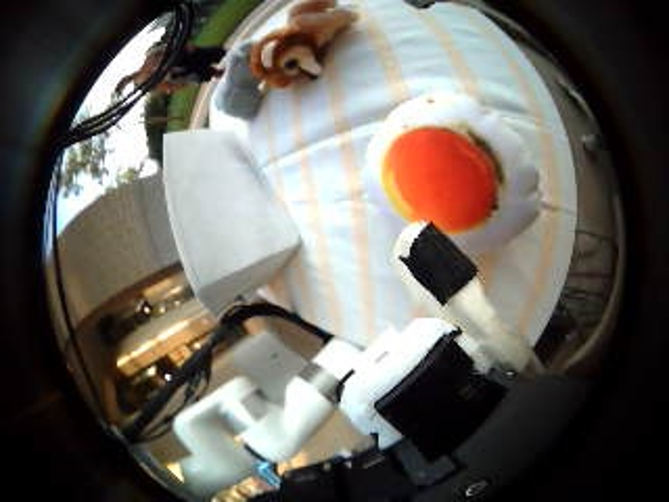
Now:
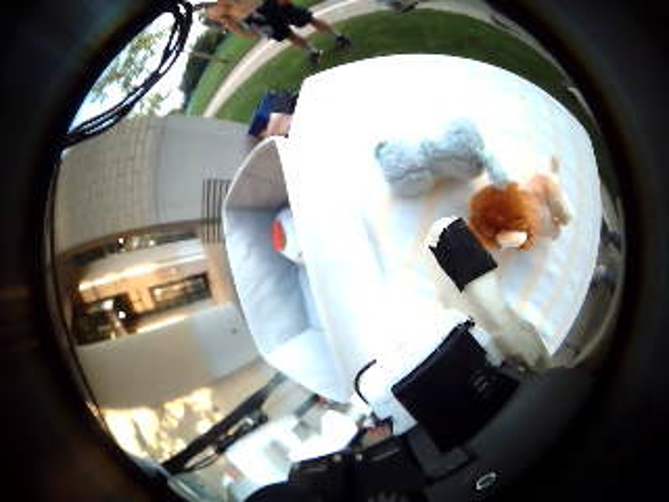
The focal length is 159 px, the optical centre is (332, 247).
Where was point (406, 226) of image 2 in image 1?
[260, 131]
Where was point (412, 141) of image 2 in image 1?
[219, 83]
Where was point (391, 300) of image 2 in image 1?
[280, 200]
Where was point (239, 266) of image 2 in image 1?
[185, 240]
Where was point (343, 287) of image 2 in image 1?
[192, 184]
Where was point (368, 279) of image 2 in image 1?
[232, 181]
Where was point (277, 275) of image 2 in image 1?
hidden
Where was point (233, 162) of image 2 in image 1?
hidden
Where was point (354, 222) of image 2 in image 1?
[219, 152]
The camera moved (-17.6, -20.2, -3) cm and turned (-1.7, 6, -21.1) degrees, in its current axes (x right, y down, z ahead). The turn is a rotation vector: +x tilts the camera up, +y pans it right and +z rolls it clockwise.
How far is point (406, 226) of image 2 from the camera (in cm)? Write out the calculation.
Match in image 1: (260, 131)
Lens distortion: too large to triangulate
Estimated depth ≈ 22.9 cm
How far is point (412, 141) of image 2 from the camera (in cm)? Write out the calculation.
Match in image 1: (219, 83)
Lens distortion: too large to triangulate
Estimated depth ≈ 14.4 cm
